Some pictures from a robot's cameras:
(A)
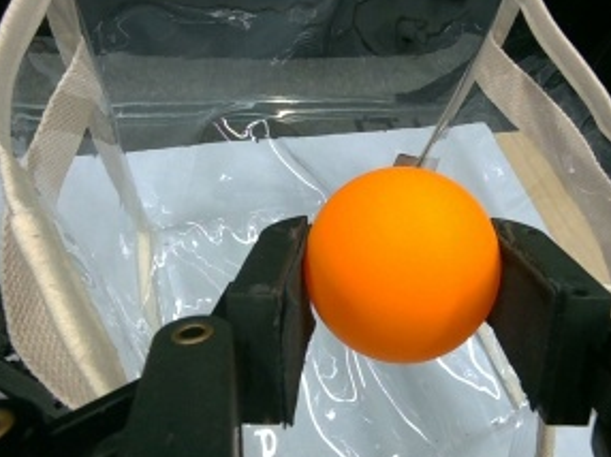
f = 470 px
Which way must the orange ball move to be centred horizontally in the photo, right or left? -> left
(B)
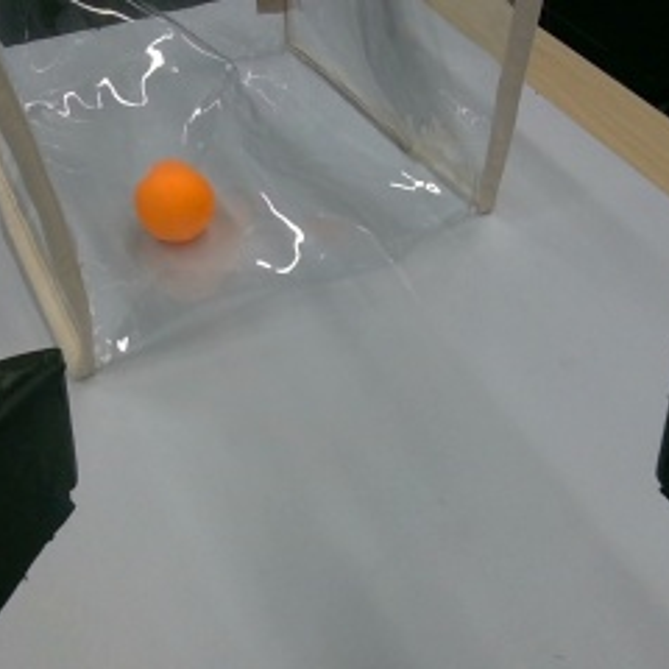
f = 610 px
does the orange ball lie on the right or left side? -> left
